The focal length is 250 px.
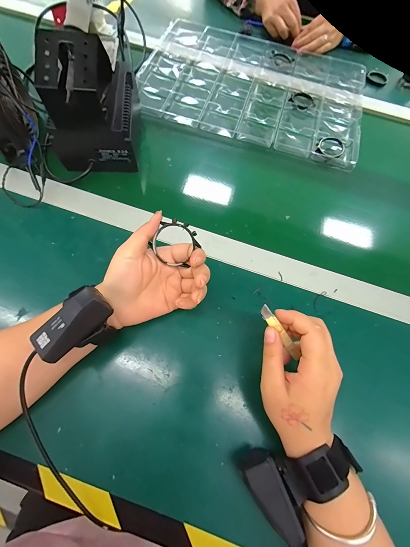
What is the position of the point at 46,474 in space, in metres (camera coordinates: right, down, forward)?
(-0.158, 0.201, 0.247)

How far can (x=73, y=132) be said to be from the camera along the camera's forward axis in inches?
13.40

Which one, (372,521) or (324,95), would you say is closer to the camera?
(372,521)

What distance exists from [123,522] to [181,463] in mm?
71

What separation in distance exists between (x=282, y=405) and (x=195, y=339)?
0.12 m

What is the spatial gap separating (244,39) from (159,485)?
0.81m

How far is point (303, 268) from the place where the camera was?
351mm

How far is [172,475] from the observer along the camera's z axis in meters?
0.25

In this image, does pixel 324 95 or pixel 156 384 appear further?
pixel 324 95

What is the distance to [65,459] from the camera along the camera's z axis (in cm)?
25.3

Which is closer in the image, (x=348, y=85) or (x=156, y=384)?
(x=156, y=384)

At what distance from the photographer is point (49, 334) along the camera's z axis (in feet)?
0.70

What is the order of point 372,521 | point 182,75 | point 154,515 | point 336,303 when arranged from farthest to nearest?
point 182,75
point 336,303
point 154,515
point 372,521

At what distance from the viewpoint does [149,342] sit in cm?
29.8

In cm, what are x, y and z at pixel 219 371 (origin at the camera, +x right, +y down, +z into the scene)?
(1.7, 11.7, 29.6)

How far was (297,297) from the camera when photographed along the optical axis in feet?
1.11

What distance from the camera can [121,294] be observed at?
25.3 centimetres

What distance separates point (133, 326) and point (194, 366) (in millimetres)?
87

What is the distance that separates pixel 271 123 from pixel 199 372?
1.511ft

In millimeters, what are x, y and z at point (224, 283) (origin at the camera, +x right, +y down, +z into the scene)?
(27, 13, 338)

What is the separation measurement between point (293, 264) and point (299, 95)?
0.39 meters

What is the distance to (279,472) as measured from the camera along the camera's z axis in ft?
0.75

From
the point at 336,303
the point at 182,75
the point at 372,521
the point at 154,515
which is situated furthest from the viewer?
the point at 182,75
